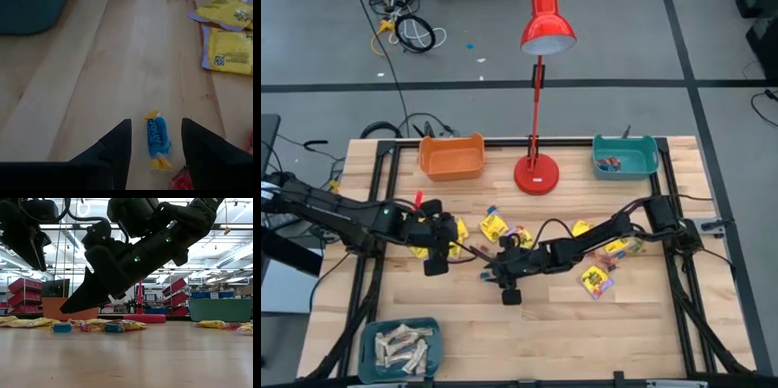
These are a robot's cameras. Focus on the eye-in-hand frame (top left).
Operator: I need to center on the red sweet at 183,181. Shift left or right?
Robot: right
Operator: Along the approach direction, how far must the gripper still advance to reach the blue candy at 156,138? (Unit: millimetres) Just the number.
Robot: 12
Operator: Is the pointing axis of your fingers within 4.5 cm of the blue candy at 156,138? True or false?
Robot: true
